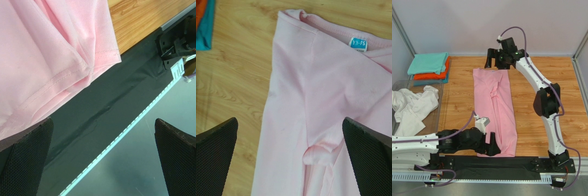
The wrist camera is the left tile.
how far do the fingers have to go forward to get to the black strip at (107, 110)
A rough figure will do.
9 cm
